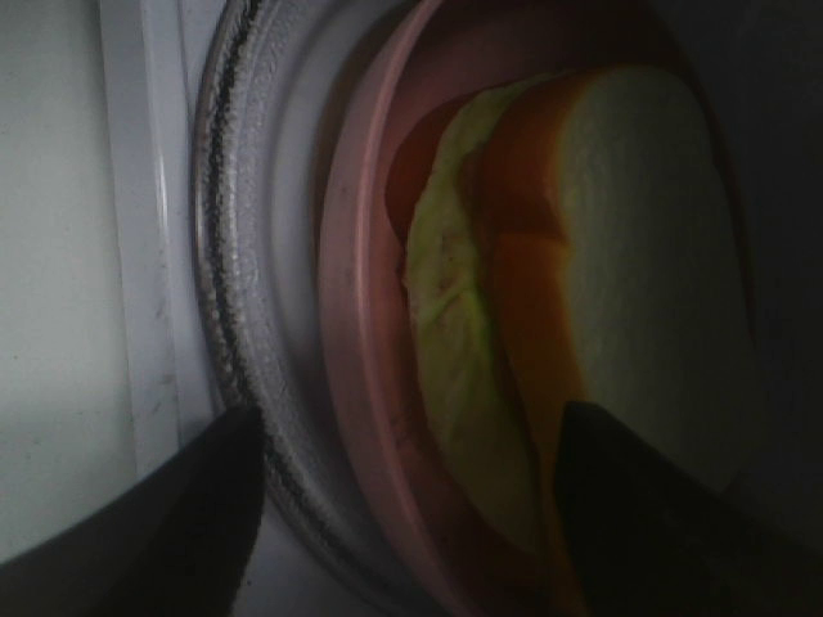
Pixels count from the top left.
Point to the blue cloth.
no blue cloth in this image
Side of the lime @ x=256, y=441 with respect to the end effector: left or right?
not in the image
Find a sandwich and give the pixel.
x=617, y=257
